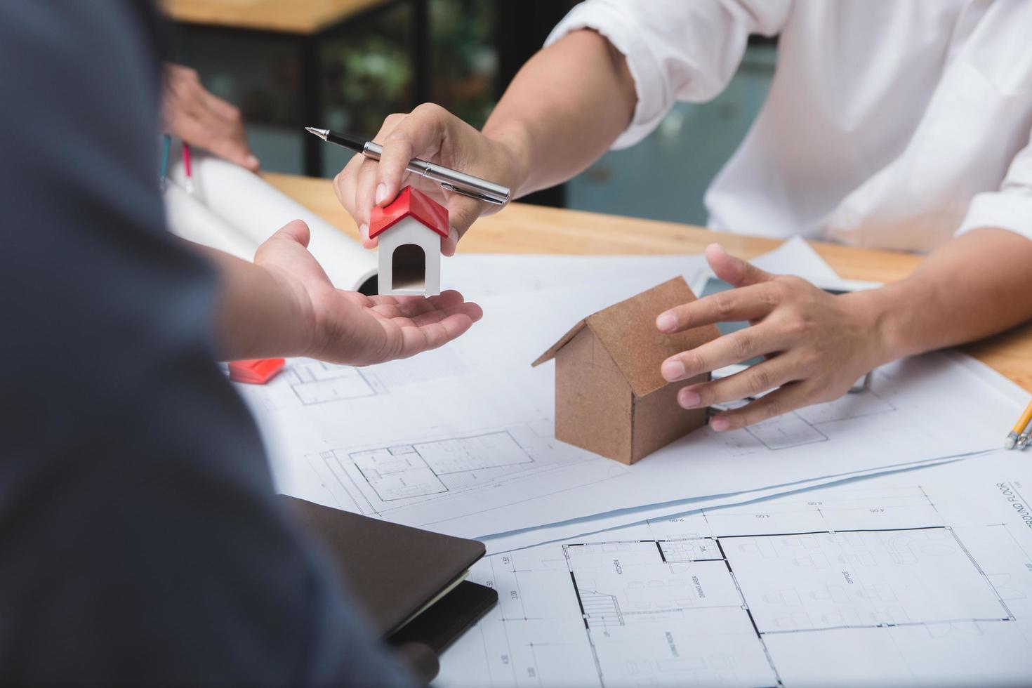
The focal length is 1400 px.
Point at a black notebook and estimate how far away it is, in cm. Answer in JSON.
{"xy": [401, 573], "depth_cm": 74.9}
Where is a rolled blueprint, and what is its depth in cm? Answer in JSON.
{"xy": [272, 215], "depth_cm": 114.3}
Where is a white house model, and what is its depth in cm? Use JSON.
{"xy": [410, 243], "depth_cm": 90.6}
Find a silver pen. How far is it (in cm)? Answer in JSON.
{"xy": [424, 168], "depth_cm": 91.8}
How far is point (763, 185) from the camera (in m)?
1.40
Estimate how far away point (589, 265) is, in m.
1.20
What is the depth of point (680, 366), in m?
0.89
